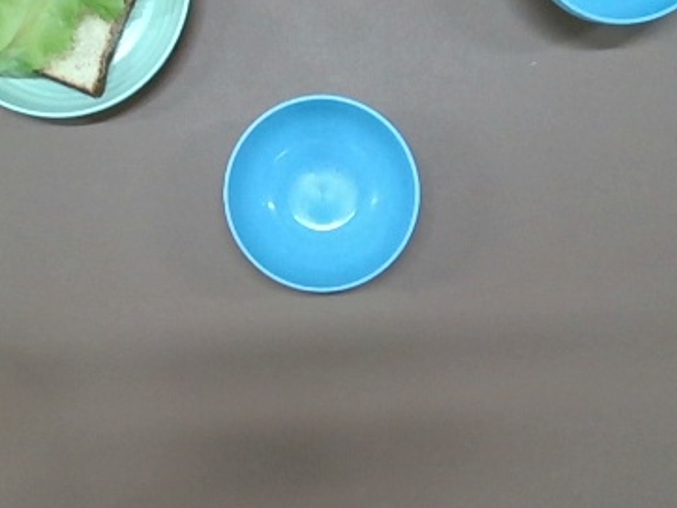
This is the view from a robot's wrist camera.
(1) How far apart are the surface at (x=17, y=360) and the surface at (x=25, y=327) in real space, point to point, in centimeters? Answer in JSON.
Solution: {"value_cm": 2.9}
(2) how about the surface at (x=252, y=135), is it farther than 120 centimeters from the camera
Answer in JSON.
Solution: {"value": false}
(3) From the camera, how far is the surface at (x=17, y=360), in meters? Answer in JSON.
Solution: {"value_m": 0.565}
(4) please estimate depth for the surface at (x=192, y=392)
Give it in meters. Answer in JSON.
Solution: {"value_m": 0.569}
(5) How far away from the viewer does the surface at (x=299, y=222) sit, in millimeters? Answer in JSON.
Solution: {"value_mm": 546}
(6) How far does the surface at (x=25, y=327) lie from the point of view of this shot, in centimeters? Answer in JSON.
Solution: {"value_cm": 56.2}
